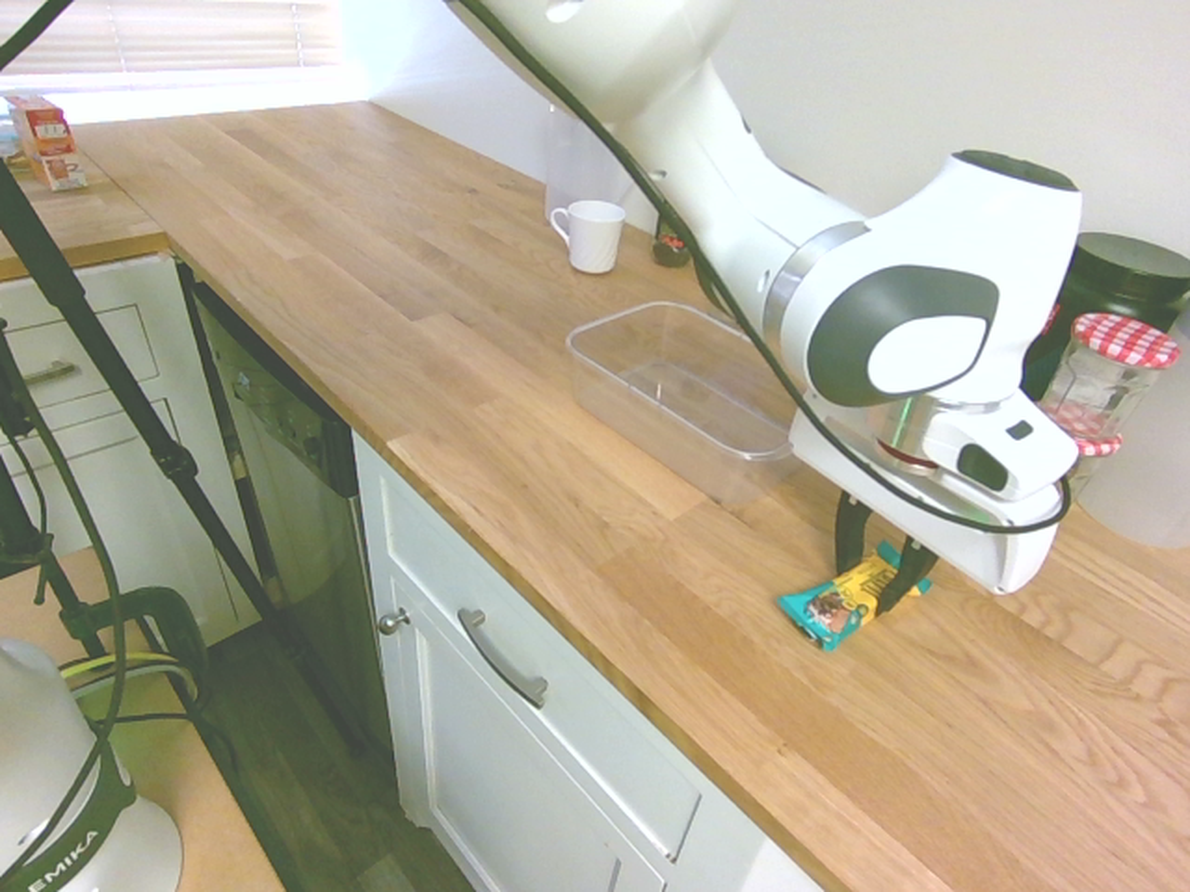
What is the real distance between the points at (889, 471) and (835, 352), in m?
0.18
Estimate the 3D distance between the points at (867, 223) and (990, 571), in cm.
24.3
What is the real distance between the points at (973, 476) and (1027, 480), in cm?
2.9
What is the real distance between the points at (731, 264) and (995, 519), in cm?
23.1
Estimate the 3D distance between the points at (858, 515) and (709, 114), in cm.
32.5
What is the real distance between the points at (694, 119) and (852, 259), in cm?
11.2
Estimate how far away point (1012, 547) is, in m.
0.44
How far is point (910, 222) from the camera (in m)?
0.38
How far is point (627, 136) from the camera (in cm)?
36.6
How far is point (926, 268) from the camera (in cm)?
36.2
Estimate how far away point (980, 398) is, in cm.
43.0
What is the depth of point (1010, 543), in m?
0.44
